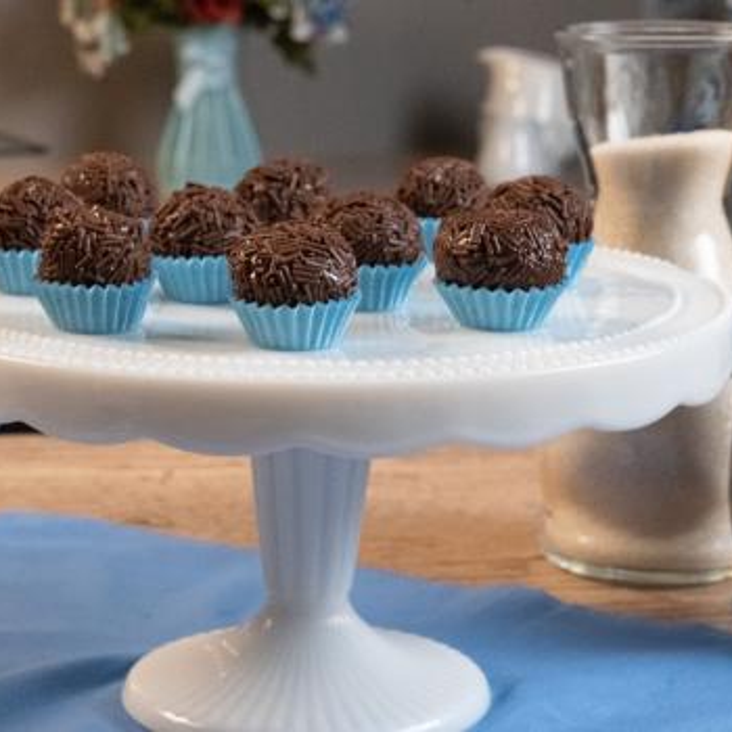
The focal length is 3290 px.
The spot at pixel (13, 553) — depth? The camera sees the spot at pixel (13, 553) at a depth of 39.8 inches.
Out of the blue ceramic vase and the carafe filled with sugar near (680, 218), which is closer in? Of the blue ceramic vase and the carafe filled with sugar near (680, 218), the one in front from the camera's view is the carafe filled with sugar.
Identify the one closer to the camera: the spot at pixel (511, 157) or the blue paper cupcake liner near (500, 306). Of the two, the spot at pixel (511, 157) and the blue paper cupcake liner near (500, 306), the one nearest the camera is the blue paper cupcake liner near (500, 306).
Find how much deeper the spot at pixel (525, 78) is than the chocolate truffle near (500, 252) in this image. Compared with the chocolate truffle near (500, 252), the spot at pixel (525, 78) is farther from the lens by 35.0 inches.
